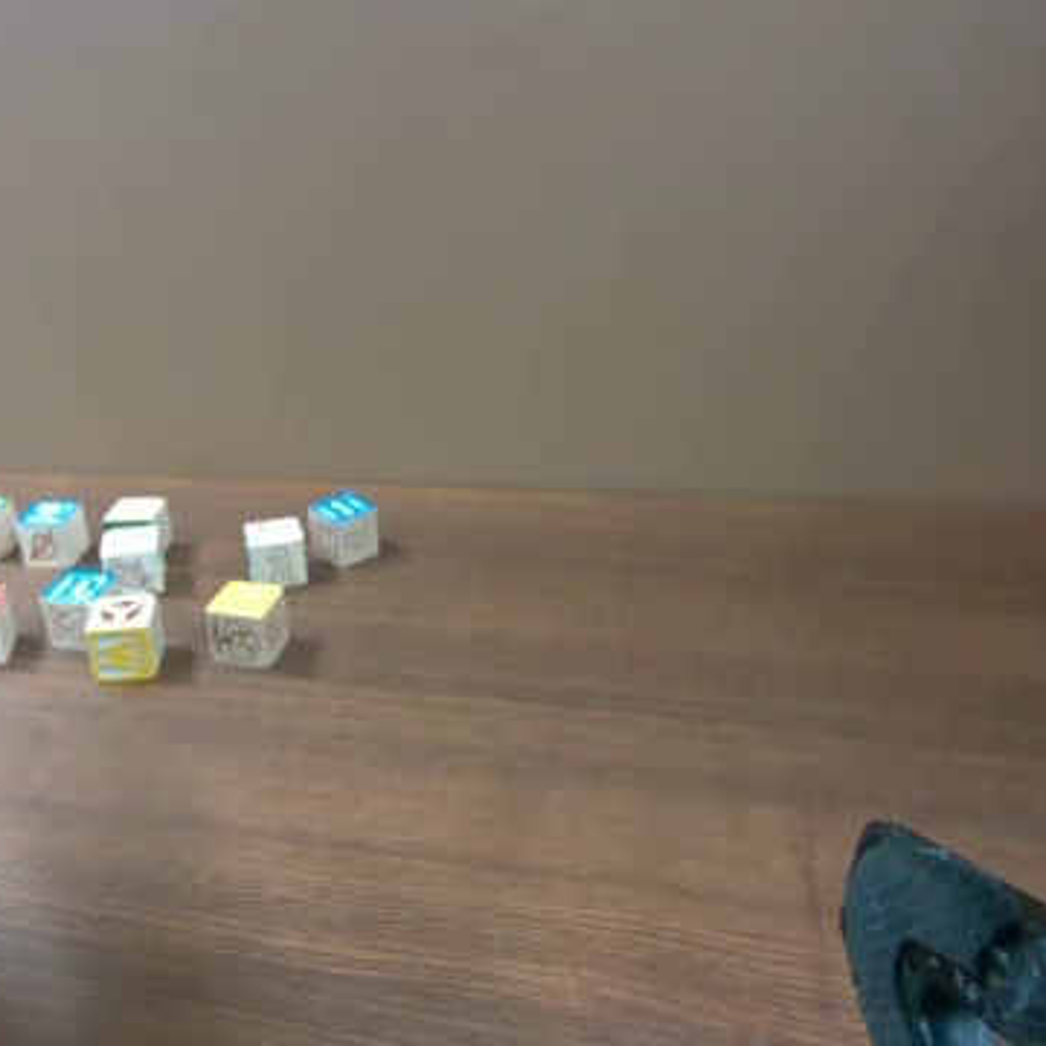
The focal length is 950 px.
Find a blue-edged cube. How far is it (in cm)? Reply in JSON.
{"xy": [347, 538], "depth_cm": 53.8}
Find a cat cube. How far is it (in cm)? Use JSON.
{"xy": [248, 629], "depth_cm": 44.8}
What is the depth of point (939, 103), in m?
0.49
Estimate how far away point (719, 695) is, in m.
0.42
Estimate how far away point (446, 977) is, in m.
0.29
